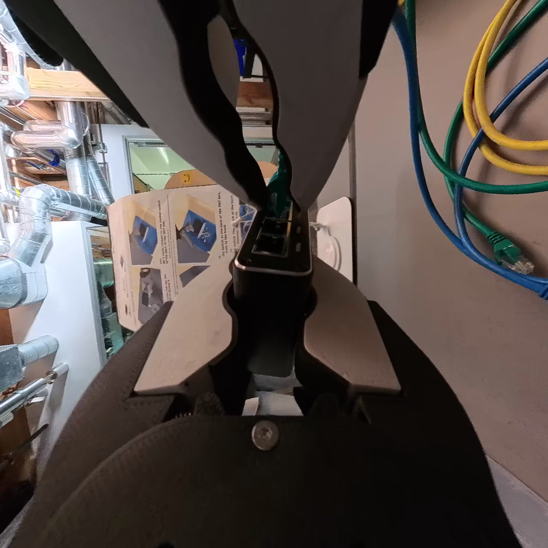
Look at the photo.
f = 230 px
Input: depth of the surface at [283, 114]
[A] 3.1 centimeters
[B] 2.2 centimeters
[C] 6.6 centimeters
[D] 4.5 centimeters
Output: [C] 6.6 centimeters
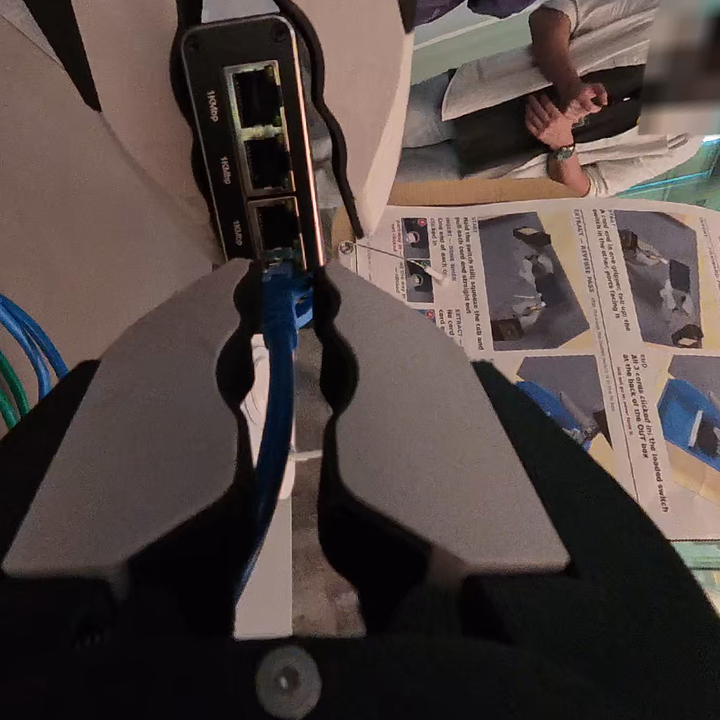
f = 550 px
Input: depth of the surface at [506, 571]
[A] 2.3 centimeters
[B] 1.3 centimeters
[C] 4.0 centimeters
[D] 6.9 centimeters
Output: [D] 6.9 centimeters
